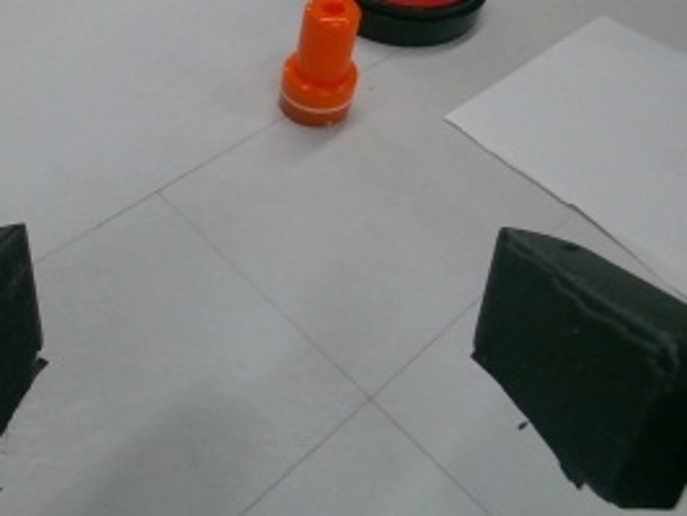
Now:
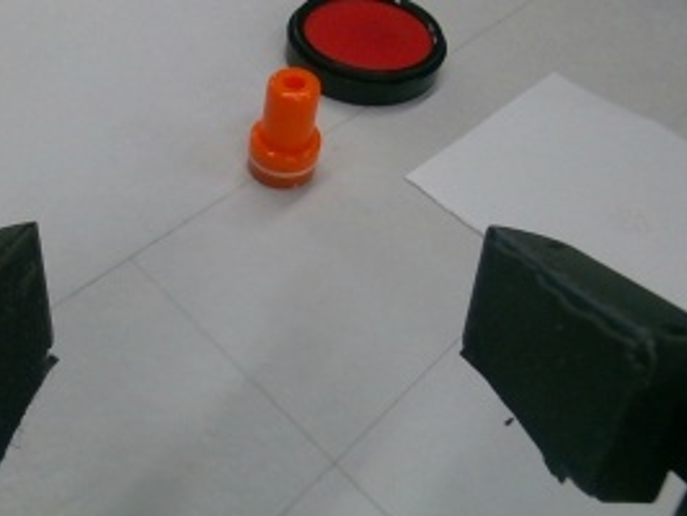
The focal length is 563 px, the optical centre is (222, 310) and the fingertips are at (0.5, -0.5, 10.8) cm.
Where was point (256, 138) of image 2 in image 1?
[290, 72]
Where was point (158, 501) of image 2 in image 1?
[186, 431]
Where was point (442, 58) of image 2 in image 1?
out of view
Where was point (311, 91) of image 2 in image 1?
[350, 18]
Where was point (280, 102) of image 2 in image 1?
[317, 28]
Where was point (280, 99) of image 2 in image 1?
[317, 25]
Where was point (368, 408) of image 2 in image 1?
[405, 345]
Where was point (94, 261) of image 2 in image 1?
[119, 194]
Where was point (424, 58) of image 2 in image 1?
out of view
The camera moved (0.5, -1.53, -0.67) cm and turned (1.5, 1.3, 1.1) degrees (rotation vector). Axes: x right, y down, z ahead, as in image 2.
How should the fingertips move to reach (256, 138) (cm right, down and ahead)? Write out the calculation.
In image 1: (290, 72)
Lens distortion: small
Without the rotation = (290, 72) rotated by (-1.5, -1.3, -1.1) degrees = (272, 89)
Parallax in y = 89 - 138 = -49 px
Pixels from centre = 89 - 310 = -221 px
Depth = (focal length * move down - pixels from centre * move ahead) / parallax = (563 * (-1.53) - (-221) * (-0.67)) / (-49) = (-861.39 - 148.07) / (-49) = -1009.46 / (-49) = 20.6 cm
Right of the camera = (x - centre x) * depth / focal length = (256 - 222) * 20.6 / 563 = 1.2 cm
Down from the camera = (y - centre y) * depth / focal length = (138 - 310) * 20.6 / 563 = -6.3 cm
Offset = (right, down, depth) - fingertips = (1.2, -6.3, 20.6) - (0.5, -0.5, 10.8) = (0.7, -5.8, 9.8) cm
Between the fingers? no
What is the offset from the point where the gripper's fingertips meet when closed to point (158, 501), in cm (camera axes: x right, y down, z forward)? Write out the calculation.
In image 1: (186, 431)
Lens distortion: small
Without the rotation = (186, 431) rotated by (-1.5, -1.3, -1.1) degrees = (175, 448)
Parallax in y = 448 - 501 = -53 px
Pixels from centre = 448 - 310 = 138 px
Depth = (focal length * move down - pixels from centre * move ahead) / parallax = (563 * (-1.53) - 138 * (-0.67)) / (-53) = (-861.39 - (-92.46)) / (-53) = -768.93 / (-53) = 14.5 cm
Right of the camera = (x - centre x) * depth / focal length = (158 - 222) * 14.5 / 563 = -1.6 cm
Down from the camera = (y - centre y) * depth / focal length = (501 - 310) * 14.5 / 563 = 4.9 cm
Offset = (right, down, depth) - fingertips = (-1.6, 4.9, 14.5) - (0.5, -0.5, 10.8) = (-2.1, 5.4, 3.7) cm
Between the fingers? no
